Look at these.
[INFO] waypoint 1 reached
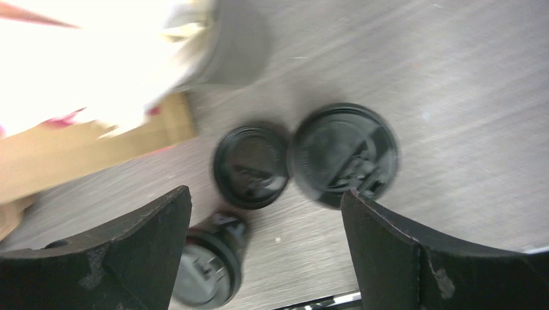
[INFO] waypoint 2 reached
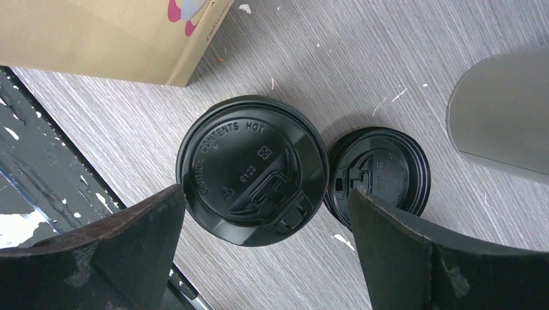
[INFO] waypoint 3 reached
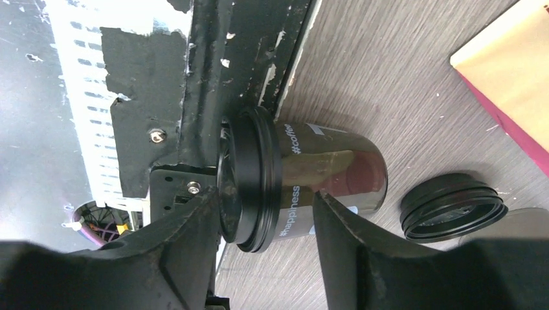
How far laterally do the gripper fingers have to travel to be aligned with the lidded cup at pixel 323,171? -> 3.2 centimeters right.
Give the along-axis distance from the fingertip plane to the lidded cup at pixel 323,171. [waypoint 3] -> Around 1.2 centimeters.
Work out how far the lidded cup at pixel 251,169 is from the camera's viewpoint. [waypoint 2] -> Around 15.3 centimeters.
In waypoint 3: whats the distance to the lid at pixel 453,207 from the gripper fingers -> Around 20.1 centimeters.
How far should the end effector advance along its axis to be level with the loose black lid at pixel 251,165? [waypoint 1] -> Around 11.7 centimeters.
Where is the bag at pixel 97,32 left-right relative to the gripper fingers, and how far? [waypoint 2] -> 5.1 centimeters left.
